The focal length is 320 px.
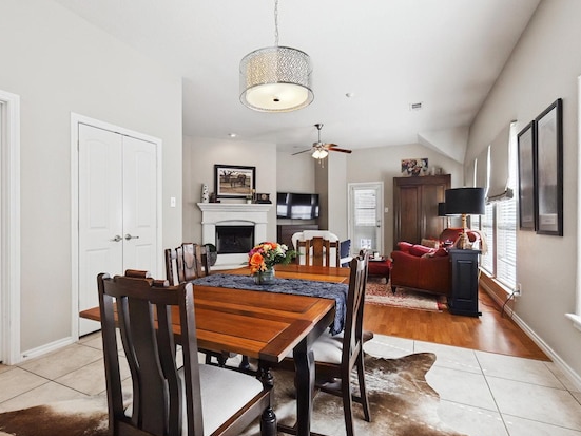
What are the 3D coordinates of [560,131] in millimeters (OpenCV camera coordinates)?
(1934, -622, 2402)

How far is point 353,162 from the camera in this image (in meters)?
8.32

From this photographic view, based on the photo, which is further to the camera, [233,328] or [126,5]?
[126,5]

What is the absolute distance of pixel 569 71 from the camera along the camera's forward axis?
7.57 feet

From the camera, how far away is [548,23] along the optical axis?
2637mm

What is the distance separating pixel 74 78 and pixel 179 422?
297 centimetres

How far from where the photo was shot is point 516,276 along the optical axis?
140 inches

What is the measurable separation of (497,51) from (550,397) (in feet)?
10.7

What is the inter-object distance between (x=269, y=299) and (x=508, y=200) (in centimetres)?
338

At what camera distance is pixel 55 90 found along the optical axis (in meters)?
2.57

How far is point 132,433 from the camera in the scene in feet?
3.49

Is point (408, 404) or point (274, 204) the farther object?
point (274, 204)

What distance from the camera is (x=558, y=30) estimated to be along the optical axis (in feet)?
8.15

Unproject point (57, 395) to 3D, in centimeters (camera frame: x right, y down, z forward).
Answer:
(-144, 109, 192)

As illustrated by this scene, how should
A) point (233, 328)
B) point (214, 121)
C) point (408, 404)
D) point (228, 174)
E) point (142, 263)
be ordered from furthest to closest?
point (228, 174)
point (214, 121)
point (142, 263)
point (408, 404)
point (233, 328)

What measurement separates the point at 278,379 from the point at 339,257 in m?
1.18

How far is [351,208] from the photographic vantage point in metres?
8.27

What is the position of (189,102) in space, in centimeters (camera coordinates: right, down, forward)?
(-160, -180, 497)

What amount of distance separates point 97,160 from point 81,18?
125 centimetres

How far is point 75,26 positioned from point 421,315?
4483mm

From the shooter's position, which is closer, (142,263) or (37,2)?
(37,2)

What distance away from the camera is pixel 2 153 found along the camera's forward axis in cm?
228

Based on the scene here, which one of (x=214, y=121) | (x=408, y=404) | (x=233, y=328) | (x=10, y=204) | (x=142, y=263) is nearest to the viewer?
(x=233, y=328)
